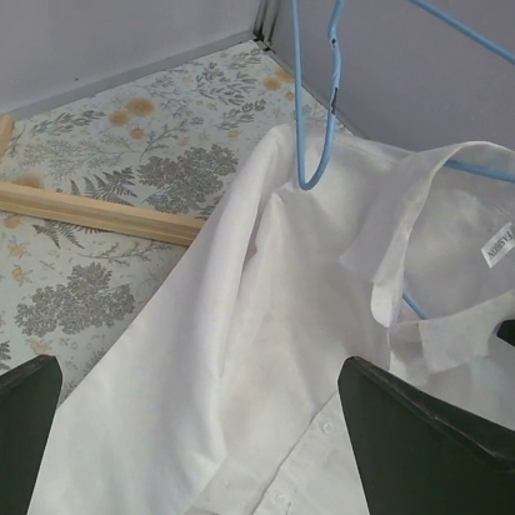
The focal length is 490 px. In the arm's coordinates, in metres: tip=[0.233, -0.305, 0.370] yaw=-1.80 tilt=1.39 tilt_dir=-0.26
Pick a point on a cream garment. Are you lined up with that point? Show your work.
Cream garment: pixel (205, 424)
Going straight down, the gripper lands at: (147, 502)
Gap right in the picture ~ 0.039 m
Gap up in the picture ~ 0.050 m
Picture right, in the arm's axes = (cos(yaw), sin(yaw)) = (cos(-1.80), sin(-1.80)) = (-0.227, -0.974)
Picture up, in the arm's axes = (-sin(yaw), cos(yaw)) = (0.974, -0.227)
Move = gap right * picture right + gap up * picture up = 0.039 * (-0.227, -0.974) + 0.050 * (0.974, -0.227) = (0.040, -0.049) m
New position = tip + move = (0.233, -0.305) + (0.040, -0.049) = (0.273, -0.354) m
Length of the move = sqrt(0.040**2 + (-0.049)**2) = 0.063 m
Lined up (within 0.02 m)? 0.063 >= 0.02, so no
